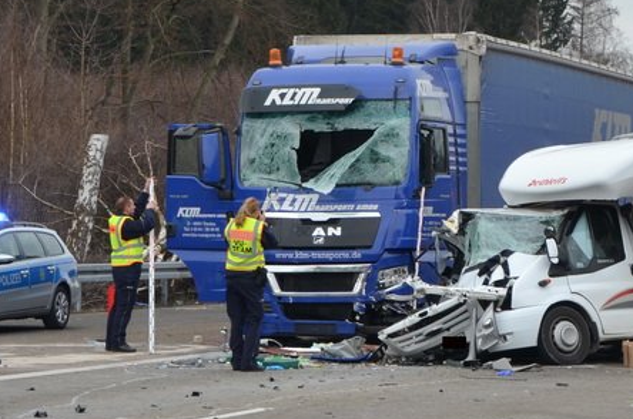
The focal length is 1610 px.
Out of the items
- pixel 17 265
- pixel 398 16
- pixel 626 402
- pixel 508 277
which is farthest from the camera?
pixel 398 16

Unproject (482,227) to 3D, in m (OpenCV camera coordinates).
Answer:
(1.90, 0.20, 18.39)

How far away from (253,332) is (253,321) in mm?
146

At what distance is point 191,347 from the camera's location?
20.6 m

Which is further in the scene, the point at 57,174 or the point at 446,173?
the point at 57,174

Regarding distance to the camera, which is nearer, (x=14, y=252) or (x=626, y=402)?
(x=626, y=402)

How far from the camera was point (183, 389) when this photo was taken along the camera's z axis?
1510 cm

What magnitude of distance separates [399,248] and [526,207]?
1613mm

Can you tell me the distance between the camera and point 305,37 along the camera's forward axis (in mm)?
21734

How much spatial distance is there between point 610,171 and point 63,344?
763 centimetres

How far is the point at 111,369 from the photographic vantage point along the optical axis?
1717 centimetres

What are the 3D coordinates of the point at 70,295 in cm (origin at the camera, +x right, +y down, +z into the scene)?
(-370, 130, 2432)

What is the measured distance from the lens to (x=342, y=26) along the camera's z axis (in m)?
75.4

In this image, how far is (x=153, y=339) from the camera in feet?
64.1

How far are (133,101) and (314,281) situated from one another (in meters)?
21.7

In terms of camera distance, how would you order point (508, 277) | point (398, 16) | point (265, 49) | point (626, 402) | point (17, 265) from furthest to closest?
point (398, 16) → point (265, 49) → point (17, 265) → point (508, 277) → point (626, 402)

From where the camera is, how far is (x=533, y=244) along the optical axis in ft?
59.0

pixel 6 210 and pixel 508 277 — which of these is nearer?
pixel 508 277

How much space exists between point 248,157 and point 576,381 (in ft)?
17.8

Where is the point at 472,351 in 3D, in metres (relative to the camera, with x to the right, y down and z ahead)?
(1.68, 1.53, 17.28)

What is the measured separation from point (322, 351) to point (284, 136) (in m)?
2.82

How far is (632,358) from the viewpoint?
17645mm

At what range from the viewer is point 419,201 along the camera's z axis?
61.3 ft
